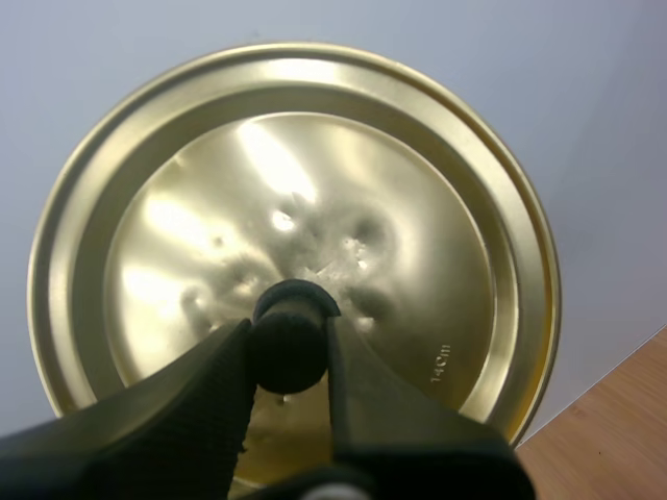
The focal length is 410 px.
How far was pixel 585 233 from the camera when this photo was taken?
0.39 meters

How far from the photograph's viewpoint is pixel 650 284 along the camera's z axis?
458mm

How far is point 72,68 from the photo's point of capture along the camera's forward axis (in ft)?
0.74

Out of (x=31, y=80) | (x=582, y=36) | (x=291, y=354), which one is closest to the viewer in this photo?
(x=291, y=354)

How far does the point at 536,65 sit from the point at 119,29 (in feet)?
0.91

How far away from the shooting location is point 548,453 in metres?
0.48

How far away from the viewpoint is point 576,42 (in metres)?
0.30

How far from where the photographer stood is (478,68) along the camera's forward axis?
0.28 metres

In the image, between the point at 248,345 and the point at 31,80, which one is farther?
the point at 31,80

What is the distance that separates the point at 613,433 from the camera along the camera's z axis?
0.46 m

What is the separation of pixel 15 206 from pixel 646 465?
0.60 m

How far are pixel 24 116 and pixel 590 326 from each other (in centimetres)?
53.5

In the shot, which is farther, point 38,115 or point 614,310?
point 614,310

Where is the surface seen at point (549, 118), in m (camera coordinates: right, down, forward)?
(0.165, -0.103, 0.318)

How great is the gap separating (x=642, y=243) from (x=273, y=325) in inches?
17.97

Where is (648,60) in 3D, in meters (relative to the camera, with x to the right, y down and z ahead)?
(0.251, -0.153, 0.328)

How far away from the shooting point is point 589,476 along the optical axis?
44.1 centimetres

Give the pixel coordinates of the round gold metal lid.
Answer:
[417, 208]
